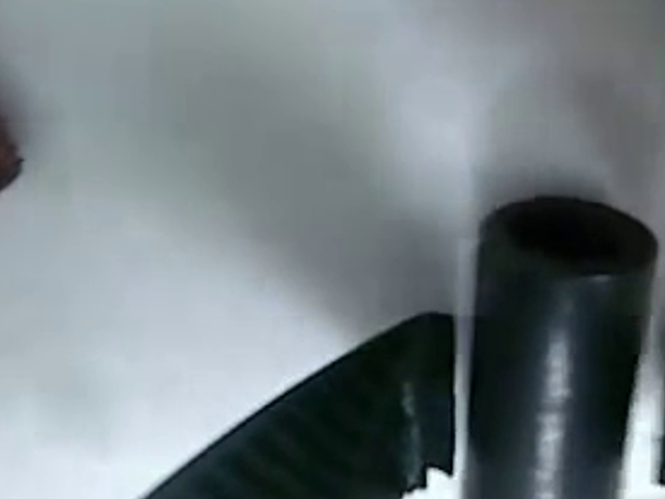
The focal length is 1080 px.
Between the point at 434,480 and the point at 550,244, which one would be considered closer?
the point at 550,244

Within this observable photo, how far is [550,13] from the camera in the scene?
0.329ft

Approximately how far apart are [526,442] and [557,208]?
23 millimetres

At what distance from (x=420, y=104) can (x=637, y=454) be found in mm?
48

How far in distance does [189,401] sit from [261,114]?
0.116 feet

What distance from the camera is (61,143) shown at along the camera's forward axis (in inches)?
4.49

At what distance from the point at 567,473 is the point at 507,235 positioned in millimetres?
24

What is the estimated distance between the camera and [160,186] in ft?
0.376

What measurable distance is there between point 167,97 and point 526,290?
4.0 centimetres

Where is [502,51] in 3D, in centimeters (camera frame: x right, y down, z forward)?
(1.6, -1.9, 10.3)

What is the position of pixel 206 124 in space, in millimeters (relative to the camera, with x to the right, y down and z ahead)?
(-12, -12, 111)

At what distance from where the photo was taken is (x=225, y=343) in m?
0.122

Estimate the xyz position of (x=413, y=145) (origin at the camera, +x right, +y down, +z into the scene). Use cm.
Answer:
(0.8, -1.0, 10.8)

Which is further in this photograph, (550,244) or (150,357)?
(150,357)

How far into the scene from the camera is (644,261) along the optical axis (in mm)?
99

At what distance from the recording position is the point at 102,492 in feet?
0.437

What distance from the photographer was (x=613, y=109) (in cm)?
10.3

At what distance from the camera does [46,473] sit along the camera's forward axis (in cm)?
13.3

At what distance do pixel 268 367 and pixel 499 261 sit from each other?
3.4cm

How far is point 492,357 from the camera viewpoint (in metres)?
0.105
